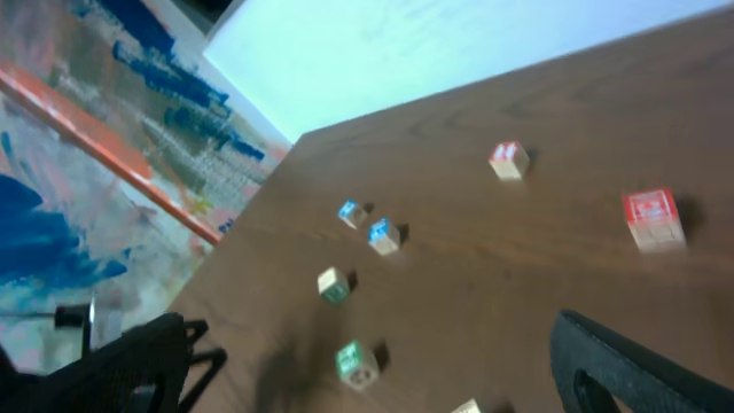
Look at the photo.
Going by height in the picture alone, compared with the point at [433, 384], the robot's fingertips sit higher.
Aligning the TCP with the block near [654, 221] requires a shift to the right.
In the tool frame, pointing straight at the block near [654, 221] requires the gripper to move down.
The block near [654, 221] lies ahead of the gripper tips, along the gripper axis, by 17.1 cm.
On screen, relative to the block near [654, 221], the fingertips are lower.
